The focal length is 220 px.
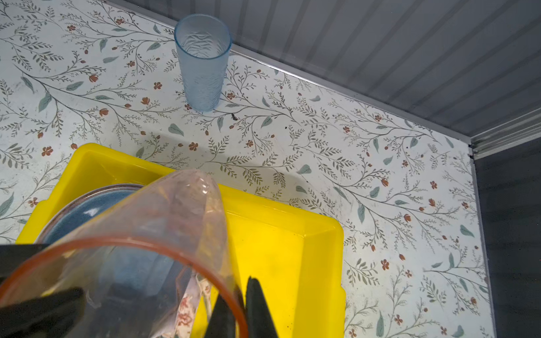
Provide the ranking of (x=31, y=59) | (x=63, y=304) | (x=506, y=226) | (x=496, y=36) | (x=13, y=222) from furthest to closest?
(x=506, y=226), (x=496, y=36), (x=31, y=59), (x=13, y=222), (x=63, y=304)

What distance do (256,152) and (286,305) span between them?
0.245 meters

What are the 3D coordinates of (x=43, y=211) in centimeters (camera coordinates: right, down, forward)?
(-25.7, 4.5, 22.1)

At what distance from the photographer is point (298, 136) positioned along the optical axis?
46.9 cm

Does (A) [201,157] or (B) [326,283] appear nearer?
(B) [326,283]

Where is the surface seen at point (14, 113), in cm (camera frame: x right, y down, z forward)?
(-43.3, -8.8, 32.1)

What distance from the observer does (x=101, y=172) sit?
293mm

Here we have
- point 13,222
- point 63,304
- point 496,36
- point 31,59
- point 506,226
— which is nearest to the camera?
point 63,304

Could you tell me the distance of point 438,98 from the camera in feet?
1.831

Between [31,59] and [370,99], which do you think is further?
[370,99]

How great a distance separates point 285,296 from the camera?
0.357 metres

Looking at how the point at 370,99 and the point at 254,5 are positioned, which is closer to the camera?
the point at 254,5

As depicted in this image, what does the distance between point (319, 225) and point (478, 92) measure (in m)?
0.475

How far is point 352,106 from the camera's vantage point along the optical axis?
1.767 ft

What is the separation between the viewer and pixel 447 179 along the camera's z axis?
0.542 meters

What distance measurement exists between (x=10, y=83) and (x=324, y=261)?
0.589 meters

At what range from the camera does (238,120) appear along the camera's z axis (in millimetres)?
441

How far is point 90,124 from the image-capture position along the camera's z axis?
353 millimetres

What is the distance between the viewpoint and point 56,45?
1.237ft

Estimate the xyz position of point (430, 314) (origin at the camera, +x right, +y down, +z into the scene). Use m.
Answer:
(0.268, 0.232, 0.425)

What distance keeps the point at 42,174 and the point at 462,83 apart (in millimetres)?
800

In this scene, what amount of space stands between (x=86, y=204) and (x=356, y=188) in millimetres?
441

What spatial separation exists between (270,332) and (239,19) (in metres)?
0.544
